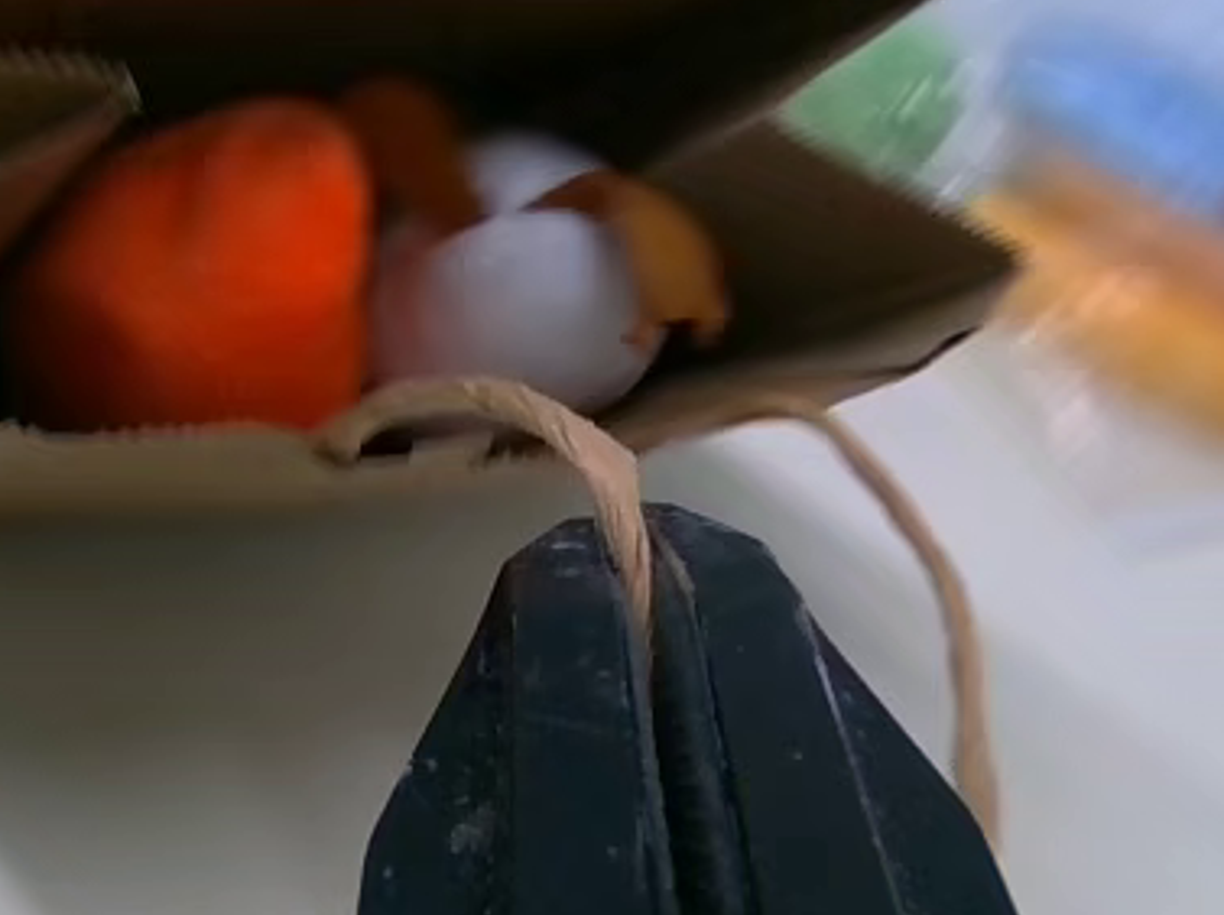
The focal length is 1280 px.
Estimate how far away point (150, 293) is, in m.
0.202
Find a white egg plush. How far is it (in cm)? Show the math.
Position in the image: (527, 300)
Opposite edges: (382, 247), (633, 283)
Size in the image = √((633 − 382)² + (283 − 247)²) = 254 px
Real size ≈ 4.8 cm
Distance = focal length × real size ÷ size in the image = 1280 × 4.8 ÷ 254 = 24.2 cm
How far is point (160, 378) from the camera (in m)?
0.205
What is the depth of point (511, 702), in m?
0.069
